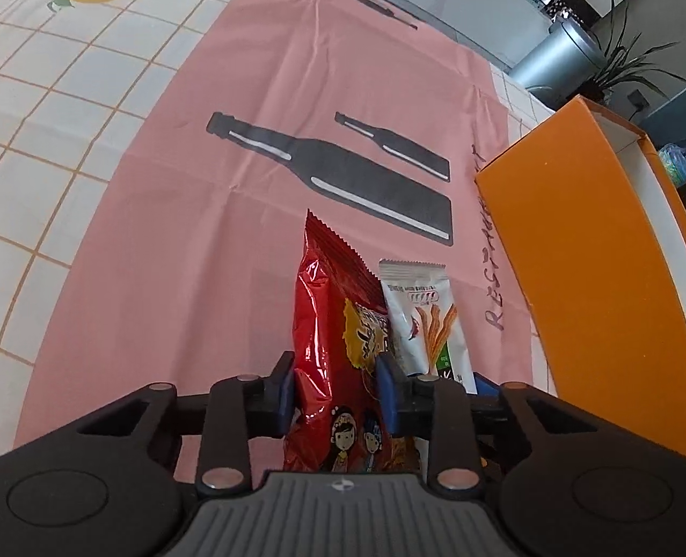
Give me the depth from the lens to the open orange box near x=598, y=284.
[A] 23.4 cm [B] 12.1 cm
A
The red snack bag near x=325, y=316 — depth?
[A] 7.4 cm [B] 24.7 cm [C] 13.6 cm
C
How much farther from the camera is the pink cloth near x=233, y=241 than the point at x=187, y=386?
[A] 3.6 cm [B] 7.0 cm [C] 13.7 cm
A
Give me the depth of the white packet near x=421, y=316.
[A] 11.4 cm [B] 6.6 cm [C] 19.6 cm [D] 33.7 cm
C
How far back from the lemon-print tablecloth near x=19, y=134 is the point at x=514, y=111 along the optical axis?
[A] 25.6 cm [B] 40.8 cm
A
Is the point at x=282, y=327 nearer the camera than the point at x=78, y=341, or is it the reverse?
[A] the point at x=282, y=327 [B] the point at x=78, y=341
B
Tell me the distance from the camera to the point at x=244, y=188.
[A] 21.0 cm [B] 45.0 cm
A
